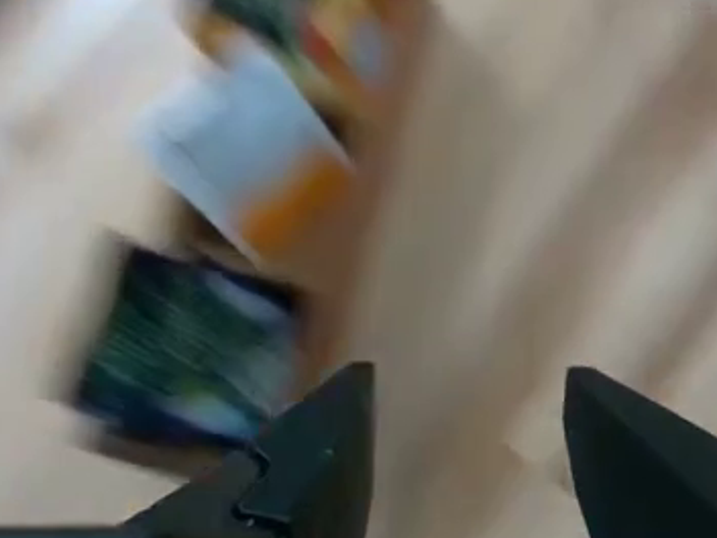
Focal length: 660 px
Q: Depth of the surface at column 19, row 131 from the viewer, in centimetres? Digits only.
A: 35.5
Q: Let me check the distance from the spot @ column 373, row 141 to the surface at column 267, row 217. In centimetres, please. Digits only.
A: 6.8
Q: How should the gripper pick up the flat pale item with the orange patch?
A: Grip it gently by its edges so that it doesn't get bent or creased.
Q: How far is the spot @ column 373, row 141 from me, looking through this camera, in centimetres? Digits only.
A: 31.7
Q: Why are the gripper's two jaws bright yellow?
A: They aren't yellow; the gripper's jaws are black.
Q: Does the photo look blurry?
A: Yes, very blurry.
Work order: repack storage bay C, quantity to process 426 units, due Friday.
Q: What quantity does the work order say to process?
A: The work order says to process 426 units.
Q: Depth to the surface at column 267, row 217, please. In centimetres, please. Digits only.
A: 28.5
